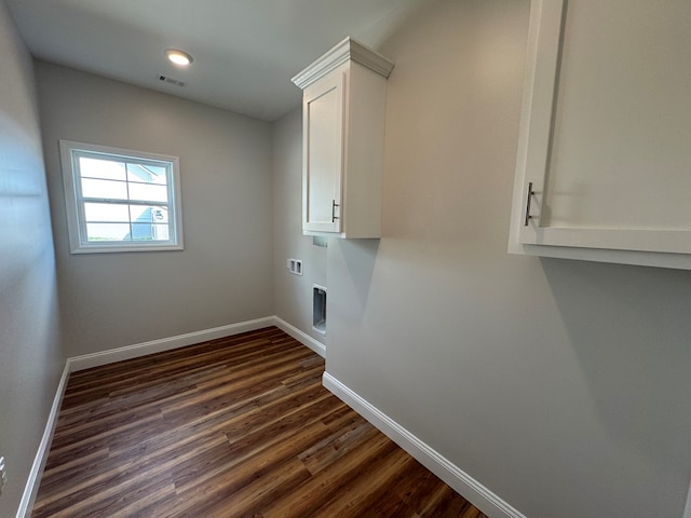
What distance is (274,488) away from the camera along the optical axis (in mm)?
1471

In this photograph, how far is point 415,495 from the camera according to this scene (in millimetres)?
1454

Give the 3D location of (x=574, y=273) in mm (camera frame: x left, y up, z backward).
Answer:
(-877, -56, -1048)

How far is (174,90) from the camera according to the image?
2674mm

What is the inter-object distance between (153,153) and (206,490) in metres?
2.86

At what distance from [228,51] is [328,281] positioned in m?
1.90

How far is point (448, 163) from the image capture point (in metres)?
1.41

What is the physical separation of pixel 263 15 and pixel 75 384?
322 centimetres

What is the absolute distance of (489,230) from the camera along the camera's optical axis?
1.28 m

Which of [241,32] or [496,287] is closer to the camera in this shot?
[496,287]

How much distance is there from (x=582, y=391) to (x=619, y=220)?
696mm

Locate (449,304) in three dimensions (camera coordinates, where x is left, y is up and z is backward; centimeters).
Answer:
(-55, -24, -146)

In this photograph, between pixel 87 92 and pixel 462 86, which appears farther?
pixel 87 92

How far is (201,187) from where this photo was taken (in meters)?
3.05

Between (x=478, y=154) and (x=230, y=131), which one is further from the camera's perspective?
(x=230, y=131)

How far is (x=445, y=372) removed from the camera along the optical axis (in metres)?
1.51

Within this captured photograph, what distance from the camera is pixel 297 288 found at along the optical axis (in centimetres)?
329

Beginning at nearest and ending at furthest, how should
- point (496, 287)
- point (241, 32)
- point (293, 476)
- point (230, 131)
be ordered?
point (496, 287) → point (293, 476) → point (241, 32) → point (230, 131)

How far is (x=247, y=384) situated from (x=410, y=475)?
1492mm

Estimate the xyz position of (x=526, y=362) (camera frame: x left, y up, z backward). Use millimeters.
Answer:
(-790, -451, -1198)

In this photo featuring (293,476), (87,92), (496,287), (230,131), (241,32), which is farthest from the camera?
(230,131)

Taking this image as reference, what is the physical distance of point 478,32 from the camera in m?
1.27

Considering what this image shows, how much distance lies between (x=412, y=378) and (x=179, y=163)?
303 cm
